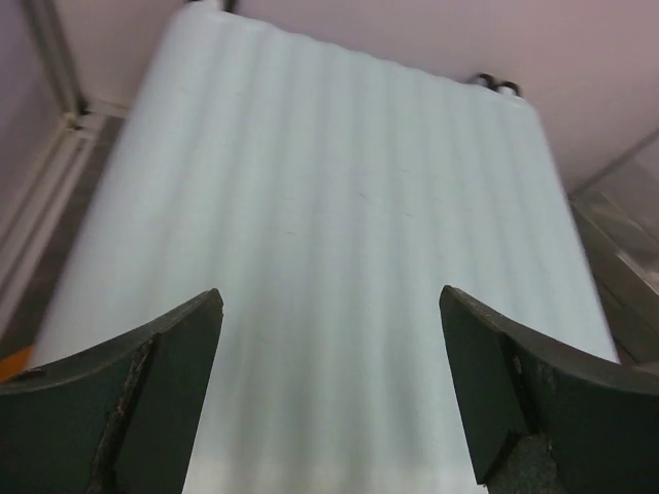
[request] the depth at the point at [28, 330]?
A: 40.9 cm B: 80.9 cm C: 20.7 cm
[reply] A
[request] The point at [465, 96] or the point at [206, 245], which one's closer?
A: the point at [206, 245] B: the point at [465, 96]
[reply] A
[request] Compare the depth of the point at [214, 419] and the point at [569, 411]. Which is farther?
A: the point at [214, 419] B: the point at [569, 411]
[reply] A
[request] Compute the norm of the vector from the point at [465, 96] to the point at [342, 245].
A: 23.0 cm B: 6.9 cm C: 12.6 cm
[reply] A
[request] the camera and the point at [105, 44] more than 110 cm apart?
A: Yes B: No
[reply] B
